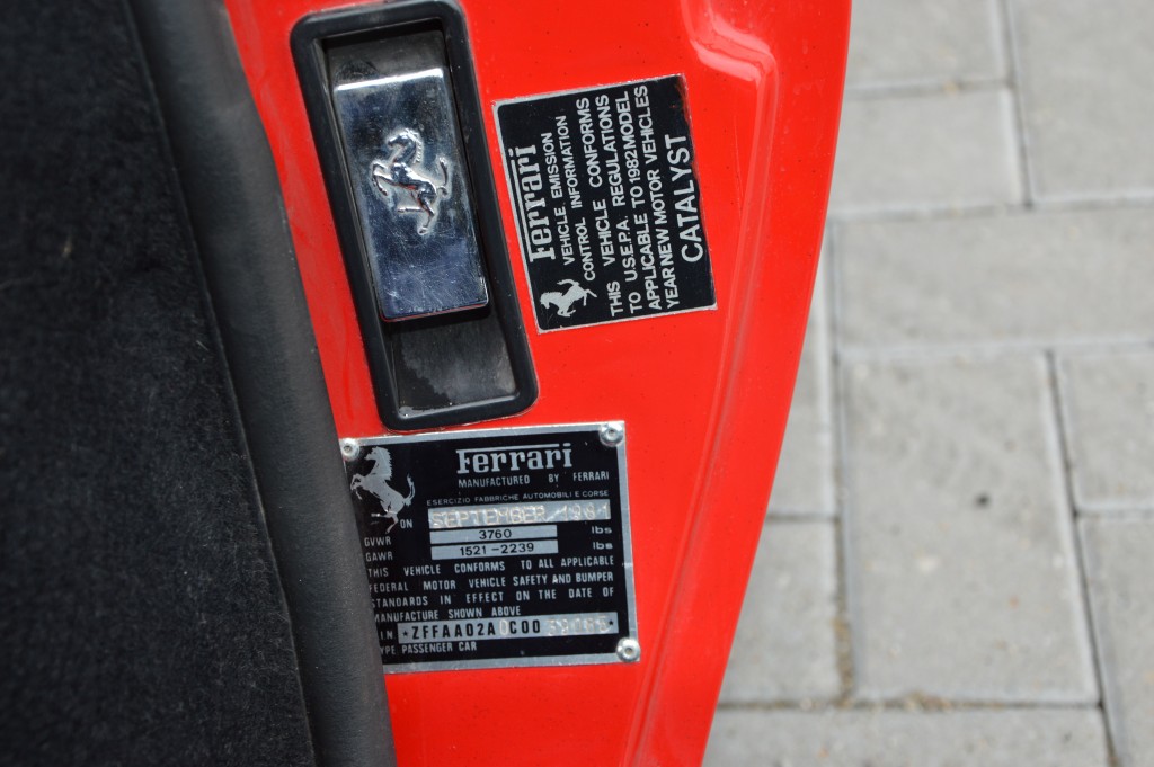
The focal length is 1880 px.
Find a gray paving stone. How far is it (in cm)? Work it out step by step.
Location: (960, 536)
Endpoints: (932, 364), (988, 699)
Apparent span = sqrt((988 - 932)^2 + (699 - 364)^2) = 340 px
Actual span: about 18.7 cm
Depth = focal length * actual span / apparent span = 1880 * 18.7 / 340 = 103.4 cm
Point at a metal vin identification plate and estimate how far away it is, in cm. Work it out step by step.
Location: (496, 546)
Endpoints: (357, 519), (630, 572)
Apparent span = sqrt((630 - 357)^2 + (572 - 519)^2) = 278 px
Actual span: about 9.1 cm
Depth = focal length * actual span / apparent span = 1880 * 9.1 / 278 = 61.5 cm
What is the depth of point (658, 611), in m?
0.621
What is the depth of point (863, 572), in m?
1.033
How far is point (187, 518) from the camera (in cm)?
56.7
